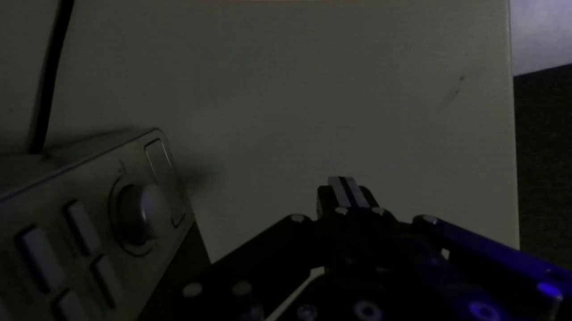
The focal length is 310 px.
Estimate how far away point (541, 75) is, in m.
1.14
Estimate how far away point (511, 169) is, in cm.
25.8
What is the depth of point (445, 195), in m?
0.26
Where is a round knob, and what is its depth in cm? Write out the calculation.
Pixel: (144, 208)
Opposite edges: (141, 185), (146, 240)
Size in pixels = √((146 − 141)² + (240 − 185)²) = 55 px
True size ≈ 3.0 cm
Depth = focal length × true size ÷ size in pixels = 310 × 3.0 ÷ 55 = 16.9 cm
